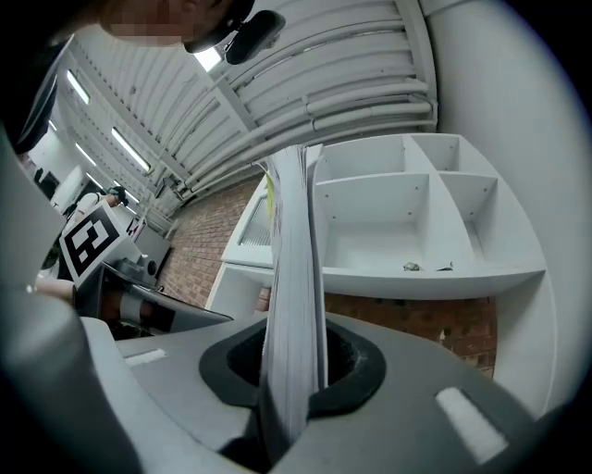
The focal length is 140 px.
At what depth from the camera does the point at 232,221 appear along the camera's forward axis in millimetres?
1262

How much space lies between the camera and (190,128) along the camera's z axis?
1.486m

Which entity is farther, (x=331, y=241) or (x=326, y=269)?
(x=331, y=241)

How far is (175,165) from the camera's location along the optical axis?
2092mm

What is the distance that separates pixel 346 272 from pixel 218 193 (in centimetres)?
231.4

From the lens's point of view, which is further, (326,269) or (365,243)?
(365,243)

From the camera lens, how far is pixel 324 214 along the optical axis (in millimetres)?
605

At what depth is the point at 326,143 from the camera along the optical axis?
1176mm

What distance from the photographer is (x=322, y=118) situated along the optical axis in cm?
99.4

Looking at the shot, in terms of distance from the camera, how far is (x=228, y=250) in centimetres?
48.1

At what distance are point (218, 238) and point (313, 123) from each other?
4.388ft

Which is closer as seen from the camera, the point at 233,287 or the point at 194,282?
the point at 233,287

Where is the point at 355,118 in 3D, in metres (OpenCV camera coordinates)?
(0.480, -0.969, 0.878)

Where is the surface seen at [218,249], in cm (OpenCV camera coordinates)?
(-66.8, 9.1, 112.2)

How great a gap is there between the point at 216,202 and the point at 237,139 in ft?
3.080

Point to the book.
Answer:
(290, 278)

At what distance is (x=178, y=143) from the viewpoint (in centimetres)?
172.4

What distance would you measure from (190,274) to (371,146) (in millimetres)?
1708
